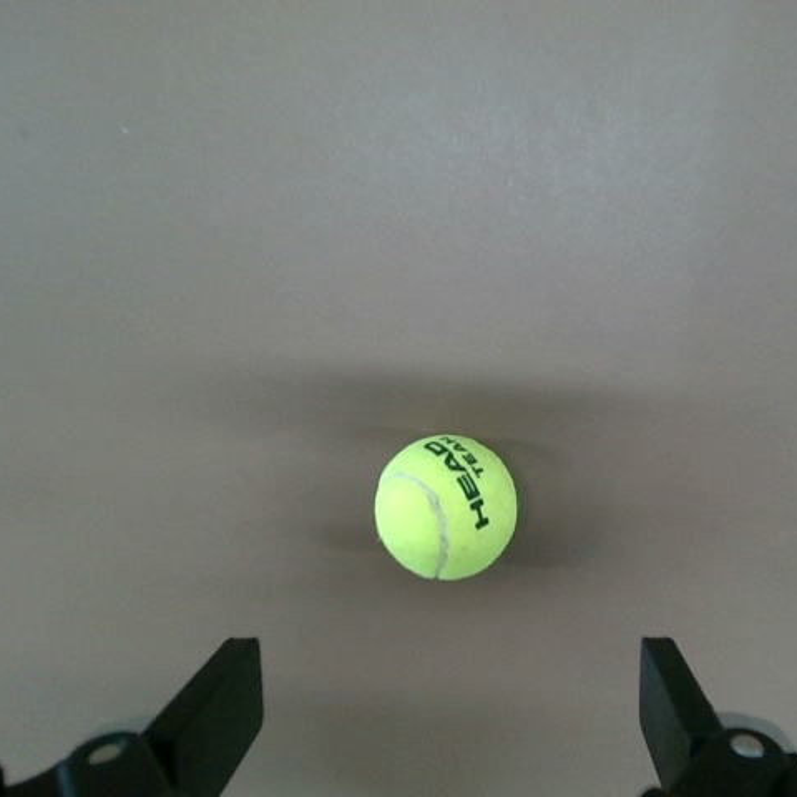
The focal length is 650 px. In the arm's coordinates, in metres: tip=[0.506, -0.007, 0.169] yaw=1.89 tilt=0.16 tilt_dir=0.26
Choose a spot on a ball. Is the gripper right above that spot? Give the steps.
Ball: at (445, 505)
Where the gripper would land: (471, 480)
Offset right in the image ≈ -0.011 m
Offset up in the image ≈ -0.009 m
Image right, in the arm's axes = (cos(yaw), sin(yaw)) = (cos(1.89), sin(1.89)) = (-0.314, 0.949)
Image up, in the arm's axes = (-sin(yaw), cos(yaw)) = (-0.949, -0.314)
Move = offset right × image right + offset up × image up = -0.011 × (-0.314, 0.949) + (-0.009) × (-0.949, -0.314) = (0.012, -0.008) m
New position = tip + move = (0.506, -0.007) + (0.012, -0.008) = (0.518, -0.015) m
Distance to move = √(0.012² + (-0.008)²) = 0.014 m
Lined up (within 0.02 m)? 0.014 < 0.02, so yes
